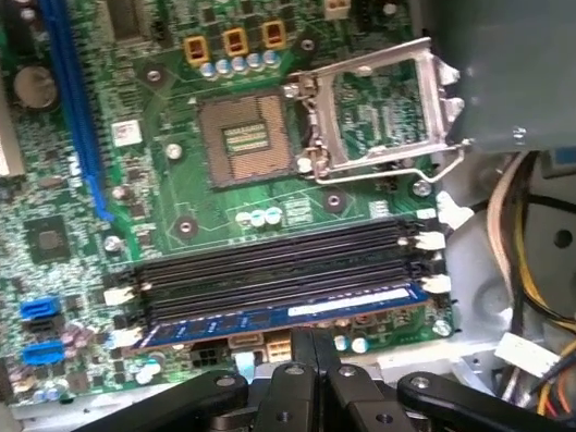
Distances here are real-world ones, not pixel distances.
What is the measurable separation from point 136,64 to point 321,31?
90 mm

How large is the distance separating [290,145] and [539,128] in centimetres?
10.7

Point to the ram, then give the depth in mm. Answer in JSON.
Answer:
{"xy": [280, 318], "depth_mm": 194}

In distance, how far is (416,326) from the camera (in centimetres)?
21.9

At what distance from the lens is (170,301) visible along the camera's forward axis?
214mm

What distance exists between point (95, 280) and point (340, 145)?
0.465 ft

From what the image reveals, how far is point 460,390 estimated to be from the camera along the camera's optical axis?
0.11 meters

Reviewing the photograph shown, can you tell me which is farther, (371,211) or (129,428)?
(371,211)

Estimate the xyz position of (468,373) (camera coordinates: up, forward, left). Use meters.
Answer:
(-0.076, 0.206, -0.087)

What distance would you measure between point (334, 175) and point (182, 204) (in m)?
0.08

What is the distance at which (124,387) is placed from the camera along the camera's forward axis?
8.92 inches

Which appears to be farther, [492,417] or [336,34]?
[336,34]

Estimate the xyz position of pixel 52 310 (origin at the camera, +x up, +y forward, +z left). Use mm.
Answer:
(-48, 214, 119)

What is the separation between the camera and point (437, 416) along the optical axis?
10.2 cm

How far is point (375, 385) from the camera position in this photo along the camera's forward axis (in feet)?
0.36

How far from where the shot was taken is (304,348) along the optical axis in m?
0.14

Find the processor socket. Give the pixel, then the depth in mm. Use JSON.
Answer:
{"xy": [248, 143], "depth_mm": 208}

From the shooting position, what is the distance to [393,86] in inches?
8.08
